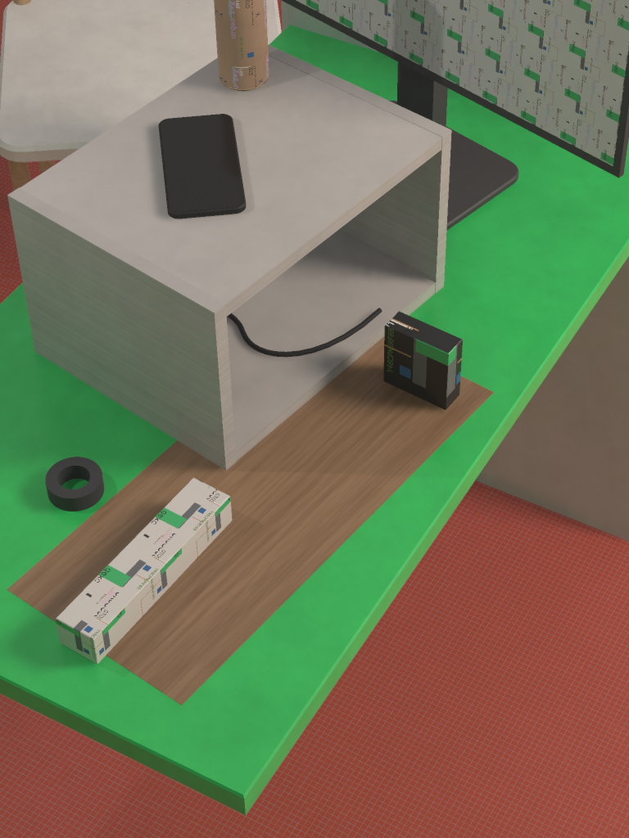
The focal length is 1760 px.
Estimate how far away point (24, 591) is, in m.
1.644
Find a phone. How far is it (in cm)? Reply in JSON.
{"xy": [201, 166], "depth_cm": 174.0}
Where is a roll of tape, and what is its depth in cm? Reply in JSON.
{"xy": [78, 495], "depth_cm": 170.3}
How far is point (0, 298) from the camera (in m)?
3.027
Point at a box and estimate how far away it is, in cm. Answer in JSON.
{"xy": [423, 360], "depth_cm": 177.5}
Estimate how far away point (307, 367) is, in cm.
182.8
